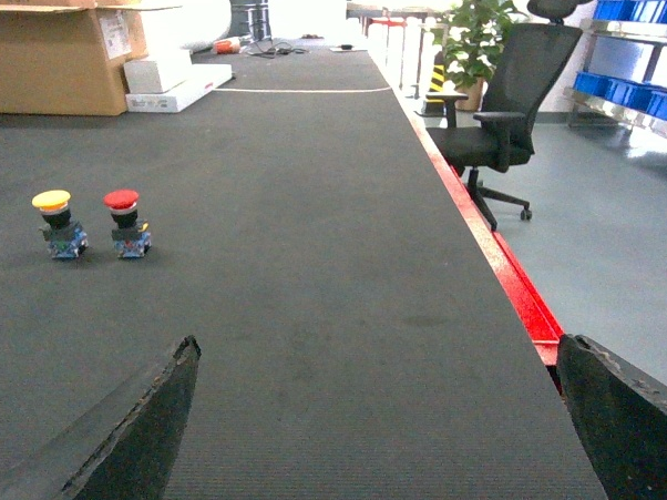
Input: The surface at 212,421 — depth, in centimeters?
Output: 34.1 cm
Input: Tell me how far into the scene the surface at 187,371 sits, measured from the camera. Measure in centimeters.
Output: 9.4 cm
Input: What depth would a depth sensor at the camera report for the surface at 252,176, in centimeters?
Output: 79.9 cm
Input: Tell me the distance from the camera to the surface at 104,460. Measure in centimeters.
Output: 6.5 cm
